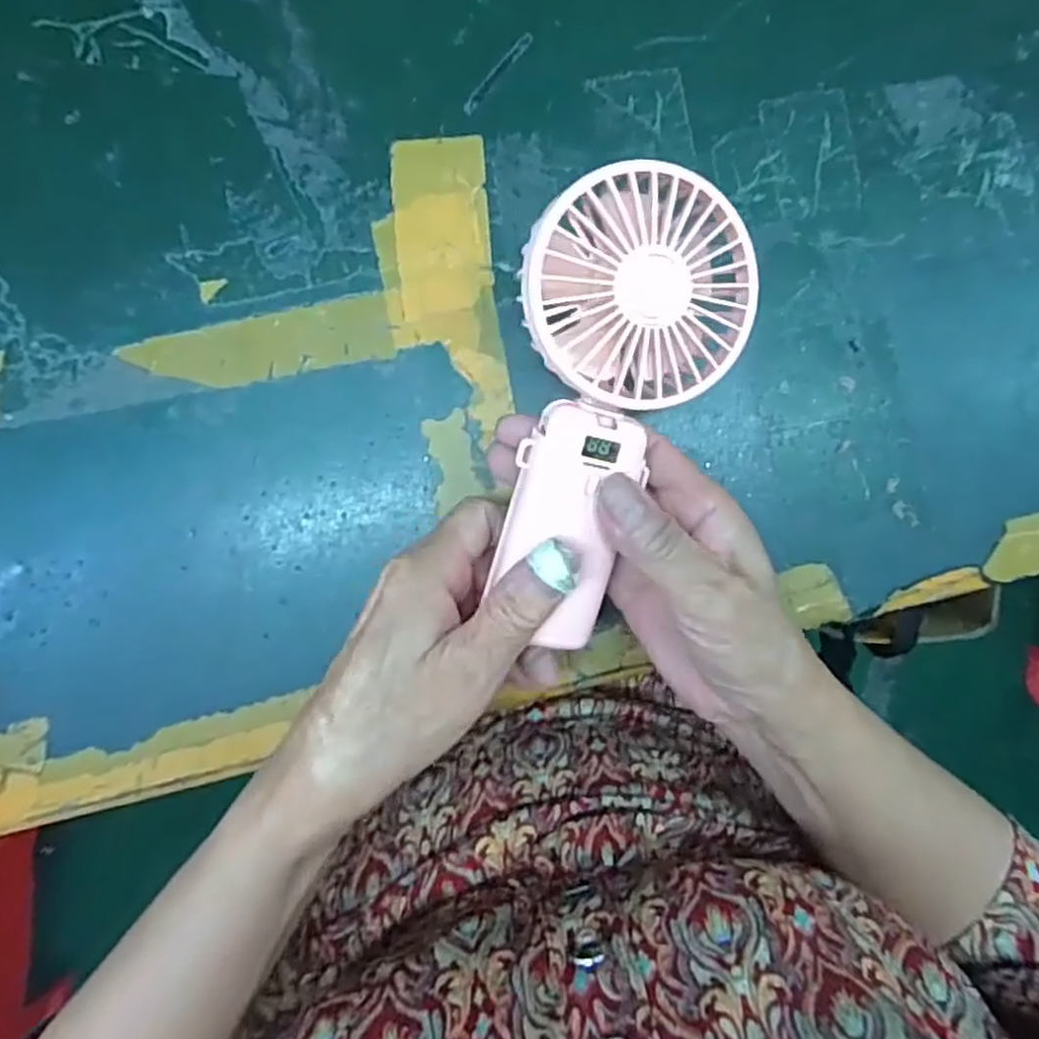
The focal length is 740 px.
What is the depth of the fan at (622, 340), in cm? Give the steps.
Opposite edges: (634, 159), (584, 647)
Physical span ≈ 18.0 cm
Apparent span = √((634 - 584)² + (647 - 159)²) = 491 px
Distance = focal length · physical span / apparent span = 740 · 18.0 / 491 = 27.1 cm
